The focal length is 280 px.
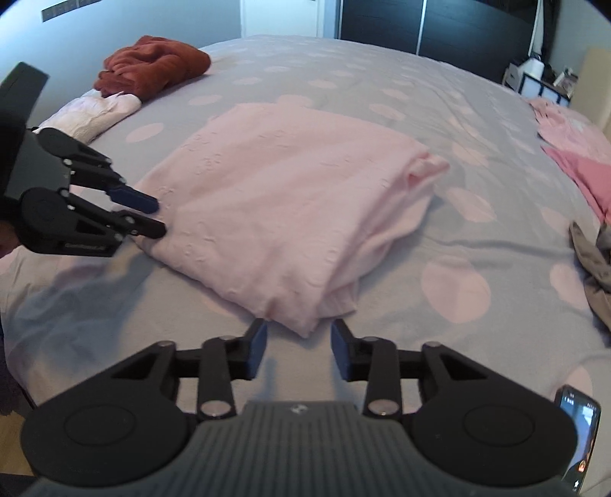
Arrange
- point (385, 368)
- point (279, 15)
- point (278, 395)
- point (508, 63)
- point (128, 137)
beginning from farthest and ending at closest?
point (279, 15) → point (508, 63) → point (128, 137) → point (278, 395) → point (385, 368)

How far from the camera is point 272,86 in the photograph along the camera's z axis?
1.795 ft

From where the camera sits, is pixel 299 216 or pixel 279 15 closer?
pixel 299 216

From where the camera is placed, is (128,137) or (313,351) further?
(128,137)

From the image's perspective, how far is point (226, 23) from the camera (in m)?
1.89

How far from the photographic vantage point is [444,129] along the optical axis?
448 mm

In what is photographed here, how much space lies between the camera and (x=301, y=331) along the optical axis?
18.2 cm

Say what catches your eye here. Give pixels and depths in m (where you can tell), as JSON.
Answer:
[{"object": "maroon garment", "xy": [152, 64], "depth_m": 0.470}, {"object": "phone", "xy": [581, 431]}]

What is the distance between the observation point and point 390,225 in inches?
8.43

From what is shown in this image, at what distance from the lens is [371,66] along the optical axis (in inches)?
30.37

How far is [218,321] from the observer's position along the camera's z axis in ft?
0.66

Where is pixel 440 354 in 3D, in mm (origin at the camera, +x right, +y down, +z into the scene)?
(44, 31, 80)

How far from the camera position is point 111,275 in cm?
22.2

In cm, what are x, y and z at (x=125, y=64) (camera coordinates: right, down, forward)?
(-40.0, -43.8, 44.8)

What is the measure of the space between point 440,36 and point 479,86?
1.33 metres

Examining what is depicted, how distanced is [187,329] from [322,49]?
3.853 feet

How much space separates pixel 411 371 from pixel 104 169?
27.1cm

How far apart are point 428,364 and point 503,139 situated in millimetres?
632
